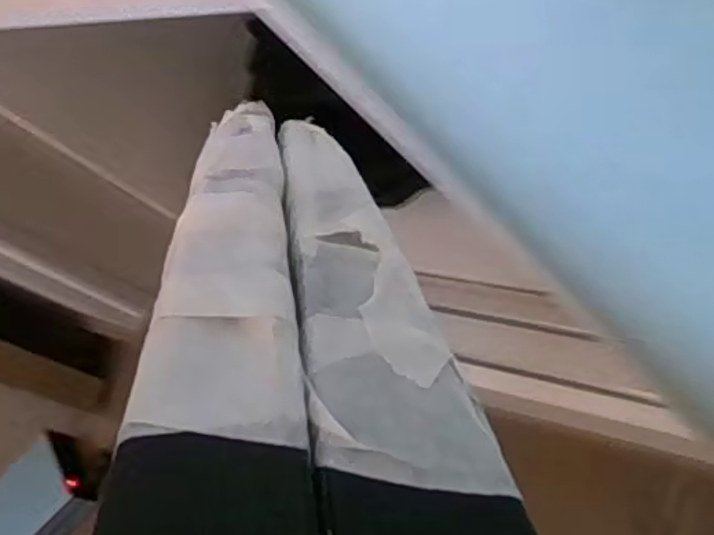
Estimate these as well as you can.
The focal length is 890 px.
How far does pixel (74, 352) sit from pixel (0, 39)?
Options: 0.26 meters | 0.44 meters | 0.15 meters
0.44 meters
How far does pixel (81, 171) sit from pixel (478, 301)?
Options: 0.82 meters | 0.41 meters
0.41 meters
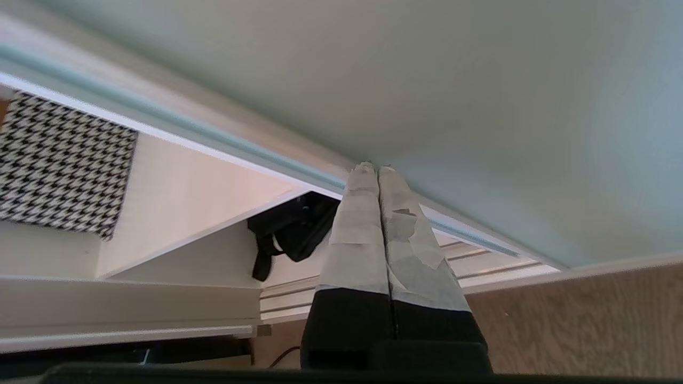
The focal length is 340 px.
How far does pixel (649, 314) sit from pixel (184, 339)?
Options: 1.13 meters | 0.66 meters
1.13 meters
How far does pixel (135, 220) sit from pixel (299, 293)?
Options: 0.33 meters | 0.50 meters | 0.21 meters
0.50 meters
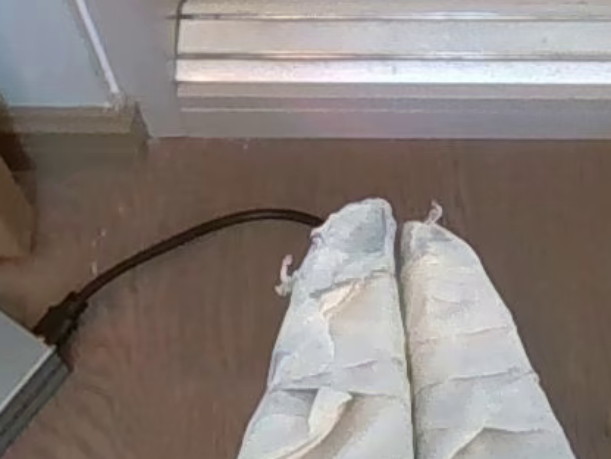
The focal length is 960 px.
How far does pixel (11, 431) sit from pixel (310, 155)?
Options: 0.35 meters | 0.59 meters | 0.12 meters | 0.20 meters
0.35 meters
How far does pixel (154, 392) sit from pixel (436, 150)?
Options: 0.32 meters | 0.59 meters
0.32 meters
